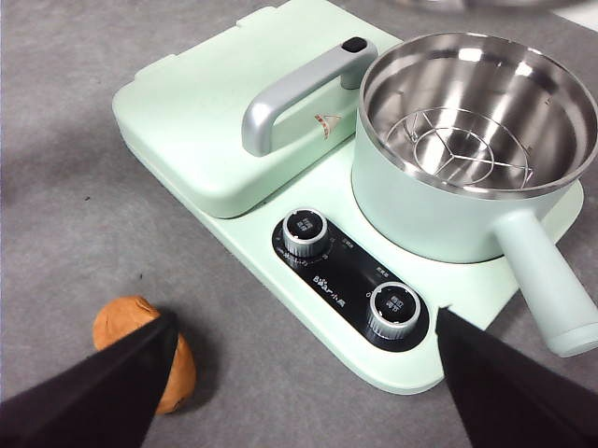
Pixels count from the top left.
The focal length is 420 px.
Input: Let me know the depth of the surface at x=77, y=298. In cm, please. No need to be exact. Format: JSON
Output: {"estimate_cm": 36}
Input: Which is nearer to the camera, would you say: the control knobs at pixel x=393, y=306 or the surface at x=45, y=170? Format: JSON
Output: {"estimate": "control knobs at pixel x=393, y=306"}
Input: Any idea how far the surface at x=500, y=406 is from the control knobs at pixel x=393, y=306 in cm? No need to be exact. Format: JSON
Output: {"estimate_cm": 19}
